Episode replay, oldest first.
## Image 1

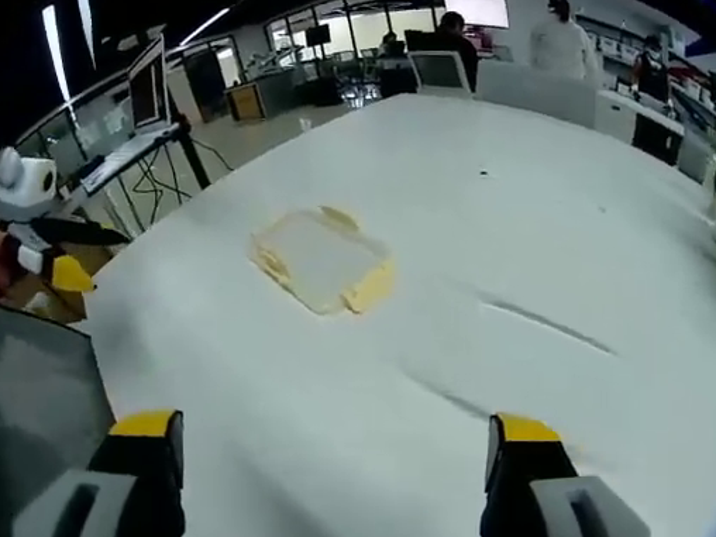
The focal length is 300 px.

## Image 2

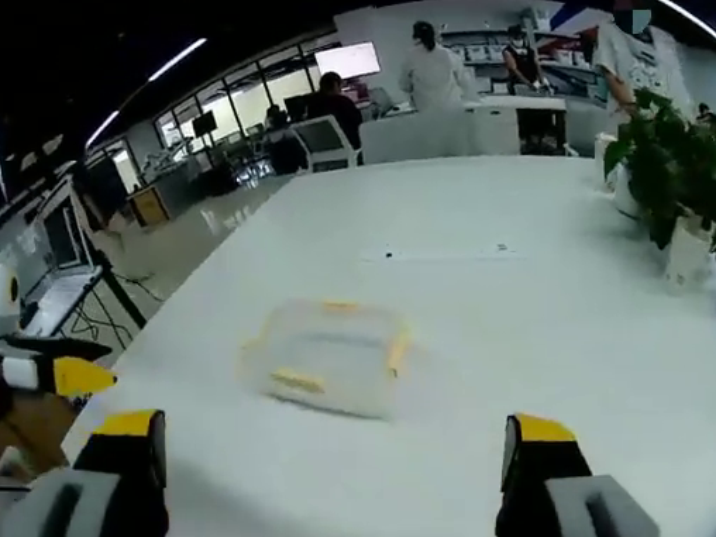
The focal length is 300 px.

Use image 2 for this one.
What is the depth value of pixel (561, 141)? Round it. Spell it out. two hundred seventy-eight centimetres
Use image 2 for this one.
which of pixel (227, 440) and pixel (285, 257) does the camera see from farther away pixel (285, 257)
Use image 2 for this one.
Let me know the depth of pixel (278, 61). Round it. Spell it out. four hundred fifty-one centimetres
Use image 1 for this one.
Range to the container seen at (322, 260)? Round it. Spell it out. thirty-three centimetres
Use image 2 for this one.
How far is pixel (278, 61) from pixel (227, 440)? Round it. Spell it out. six hundred seven centimetres
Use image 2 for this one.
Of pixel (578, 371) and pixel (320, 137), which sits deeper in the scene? pixel (320, 137)
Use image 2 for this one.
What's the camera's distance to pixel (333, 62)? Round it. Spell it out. two hundred thirty-six centimetres
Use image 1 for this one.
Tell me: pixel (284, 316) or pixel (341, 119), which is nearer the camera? pixel (284, 316)
